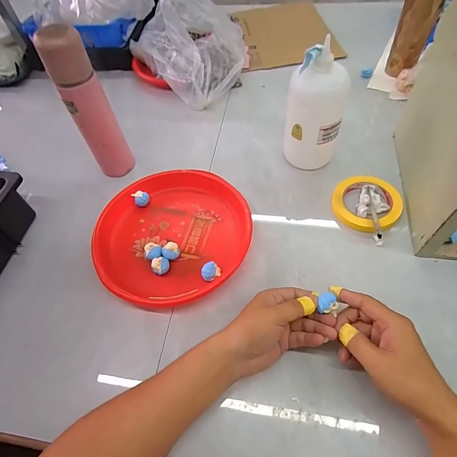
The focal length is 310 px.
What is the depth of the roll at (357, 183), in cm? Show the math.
Edge pixels: (331, 204), (403, 204)
Actual size ≈ 12.1 cm
Apparent size = 403 − 331 = 72 px
Depth = focal length × actual size ÷ apparent size = 310 × 12.1 ÷ 72 = 52.1 cm
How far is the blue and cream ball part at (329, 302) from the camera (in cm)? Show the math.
Edge pixels: (327, 291), (327, 313)
Actual size ≈ 2.8 cm
Apparent size = 313 − 291 = 22 px
Depth = focal length × actual size ÷ apparent size = 310 × 2.8 ÷ 22 = 39.5 cm
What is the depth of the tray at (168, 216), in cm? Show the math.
Edge pixels: (90, 240), (251, 240)
Actual size ≈ 26.8 cm
Apparent size = 251 − 90 = 161 px
Depth = focal length × actual size ÷ apparent size = 310 × 26.8 ÷ 161 = 51.6 cm
